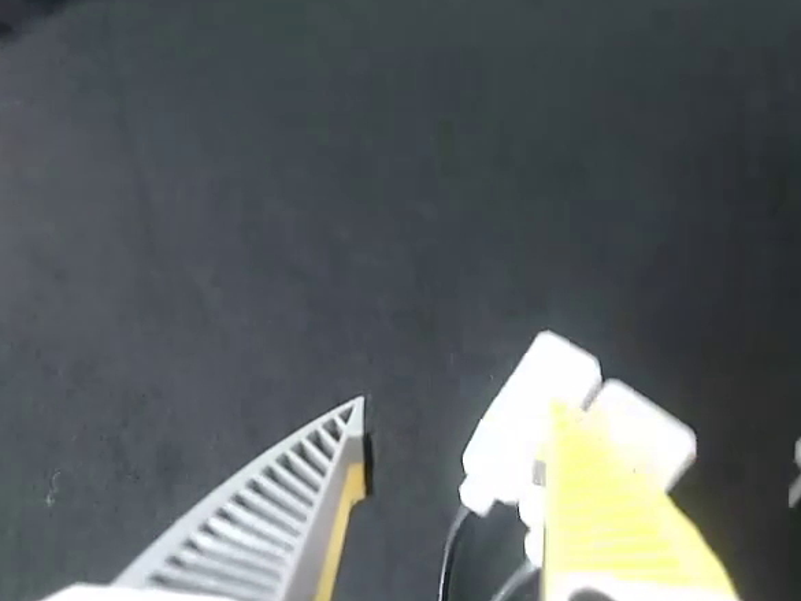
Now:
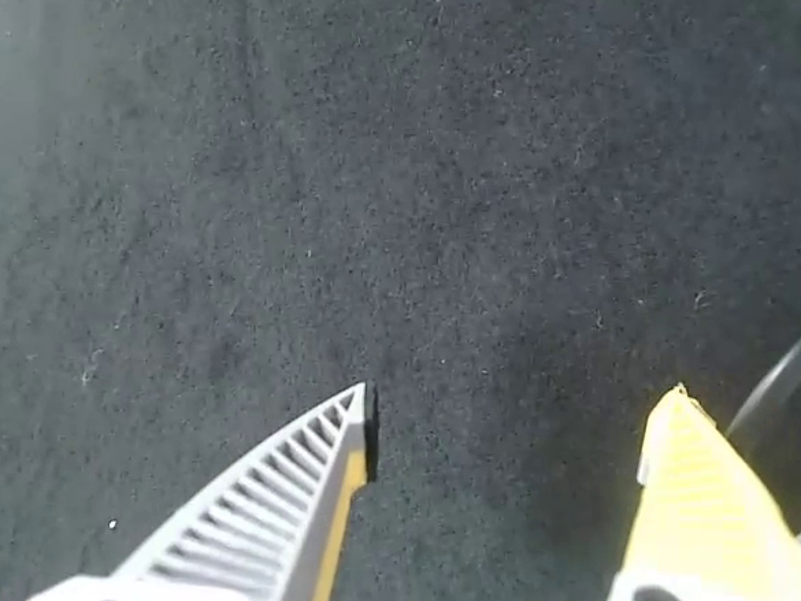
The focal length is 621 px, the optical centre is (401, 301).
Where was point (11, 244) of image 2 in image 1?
out of view
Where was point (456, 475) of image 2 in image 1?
hidden
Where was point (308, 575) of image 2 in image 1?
on the gripper
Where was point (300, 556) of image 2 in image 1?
on the gripper
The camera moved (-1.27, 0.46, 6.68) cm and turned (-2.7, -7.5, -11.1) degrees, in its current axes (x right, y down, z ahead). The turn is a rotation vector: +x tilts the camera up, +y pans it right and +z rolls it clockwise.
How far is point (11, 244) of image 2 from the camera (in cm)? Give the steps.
Match in image 1: out of view, so can't triangulate
Depth by eye ≈ 24.1 cm
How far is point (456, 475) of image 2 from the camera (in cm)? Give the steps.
Match in image 1: hidden, so can't triangulate
Depth by eye ≈ 15.5 cm
